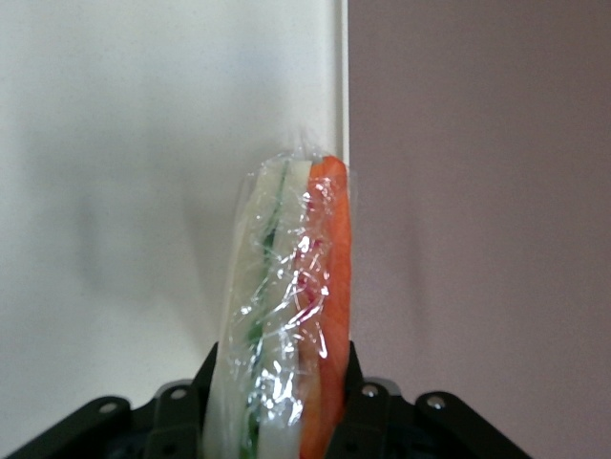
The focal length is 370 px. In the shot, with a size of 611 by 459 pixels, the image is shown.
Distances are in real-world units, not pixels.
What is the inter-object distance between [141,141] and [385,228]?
0.140m

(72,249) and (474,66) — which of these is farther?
(474,66)

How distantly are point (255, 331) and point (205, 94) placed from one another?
0.136m

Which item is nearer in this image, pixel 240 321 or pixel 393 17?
pixel 240 321

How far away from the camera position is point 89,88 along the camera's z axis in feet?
0.616

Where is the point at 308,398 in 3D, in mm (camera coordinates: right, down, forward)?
(0, 51, 110)

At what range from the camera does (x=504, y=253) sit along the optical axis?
0.729ft

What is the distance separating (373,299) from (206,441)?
128 mm

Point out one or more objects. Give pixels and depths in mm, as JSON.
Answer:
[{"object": "sandwich", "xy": [286, 306], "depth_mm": 120}]

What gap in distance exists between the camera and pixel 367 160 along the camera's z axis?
0.209 meters

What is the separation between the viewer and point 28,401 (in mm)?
187

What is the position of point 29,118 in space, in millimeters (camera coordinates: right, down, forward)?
(-142, -57, 184)

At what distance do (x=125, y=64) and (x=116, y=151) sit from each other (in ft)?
0.149

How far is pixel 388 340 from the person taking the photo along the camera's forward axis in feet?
0.701

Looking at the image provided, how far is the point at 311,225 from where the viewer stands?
132 millimetres

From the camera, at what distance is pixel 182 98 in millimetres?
194

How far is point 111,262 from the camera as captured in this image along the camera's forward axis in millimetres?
191

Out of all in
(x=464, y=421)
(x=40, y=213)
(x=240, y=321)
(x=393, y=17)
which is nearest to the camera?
(x=464, y=421)
